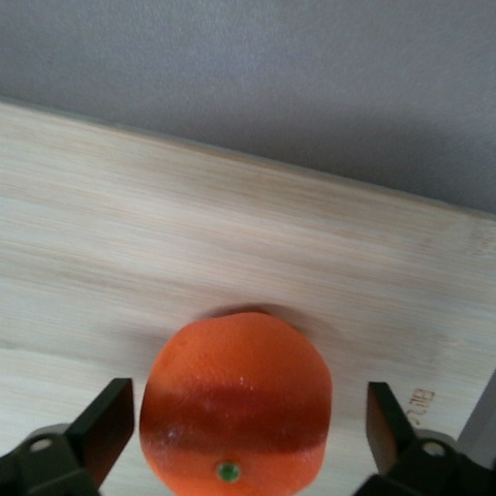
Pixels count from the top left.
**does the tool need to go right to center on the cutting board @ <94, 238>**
no

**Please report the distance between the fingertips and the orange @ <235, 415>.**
0.037 meters

